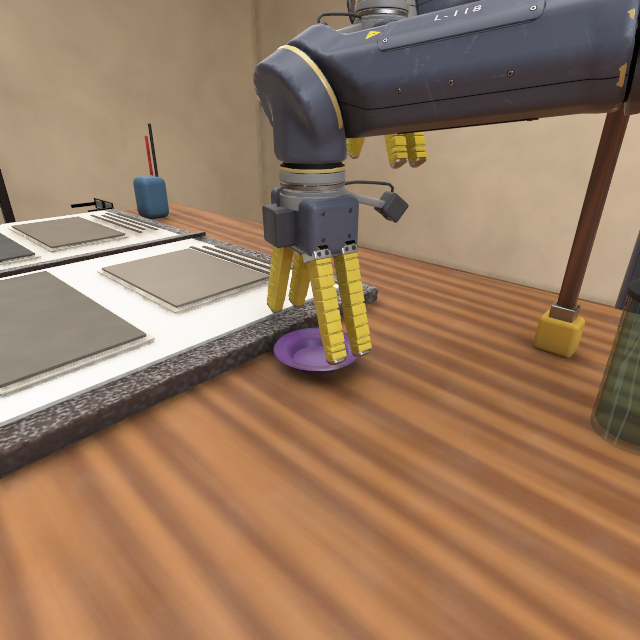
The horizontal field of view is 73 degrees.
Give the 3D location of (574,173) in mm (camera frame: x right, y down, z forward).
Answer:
(1468, -845, 2487)

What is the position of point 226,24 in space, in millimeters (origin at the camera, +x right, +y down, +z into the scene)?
(-767, -2423, 3535)

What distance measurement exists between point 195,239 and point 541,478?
0.77 m

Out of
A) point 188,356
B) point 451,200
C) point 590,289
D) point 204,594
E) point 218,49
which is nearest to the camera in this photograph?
point 204,594

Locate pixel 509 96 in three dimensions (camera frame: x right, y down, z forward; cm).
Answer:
(12.7, -14.9, 28.8)

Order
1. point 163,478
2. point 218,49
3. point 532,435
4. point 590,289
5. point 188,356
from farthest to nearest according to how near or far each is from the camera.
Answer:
point 218,49 → point 590,289 → point 188,356 → point 532,435 → point 163,478

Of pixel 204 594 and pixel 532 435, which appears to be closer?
pixel 204 594

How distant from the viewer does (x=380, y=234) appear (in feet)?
11.57

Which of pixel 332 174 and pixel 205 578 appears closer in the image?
pixel 205 578

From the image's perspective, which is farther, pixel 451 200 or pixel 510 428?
pixel 451 200

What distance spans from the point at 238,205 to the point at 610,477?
4.13 metres

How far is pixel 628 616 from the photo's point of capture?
9.69 inches

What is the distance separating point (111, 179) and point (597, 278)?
3.38m

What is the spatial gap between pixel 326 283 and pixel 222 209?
3.87m

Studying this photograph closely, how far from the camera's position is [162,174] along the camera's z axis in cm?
350.5

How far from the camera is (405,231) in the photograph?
336.1 centimetres

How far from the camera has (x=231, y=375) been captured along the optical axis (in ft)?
1.55

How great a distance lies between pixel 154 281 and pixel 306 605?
1.640 feet

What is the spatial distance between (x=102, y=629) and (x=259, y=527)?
102 millimetres

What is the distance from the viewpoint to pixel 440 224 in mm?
3145

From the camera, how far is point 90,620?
0.24 m

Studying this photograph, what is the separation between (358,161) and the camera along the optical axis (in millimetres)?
3453

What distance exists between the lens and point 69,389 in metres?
0.40
